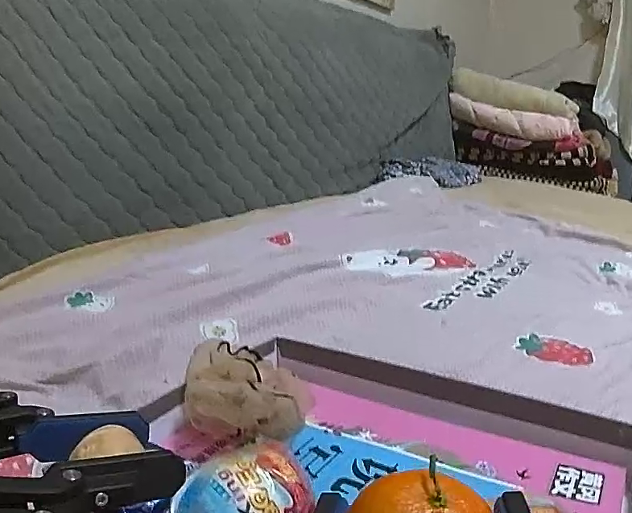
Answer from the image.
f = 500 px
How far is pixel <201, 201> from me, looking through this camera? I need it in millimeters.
Depth: 1011 millimeters.
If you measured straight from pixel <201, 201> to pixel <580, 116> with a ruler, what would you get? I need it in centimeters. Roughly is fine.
Somewhere around 174 centimeters.
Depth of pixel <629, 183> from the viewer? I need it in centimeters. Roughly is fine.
215 centimeters or so.
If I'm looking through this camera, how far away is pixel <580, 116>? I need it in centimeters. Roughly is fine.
194 centimeters, roughly.
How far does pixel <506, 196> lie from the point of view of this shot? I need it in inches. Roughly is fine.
About 51 inches from the camera.
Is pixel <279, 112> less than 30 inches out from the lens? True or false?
false
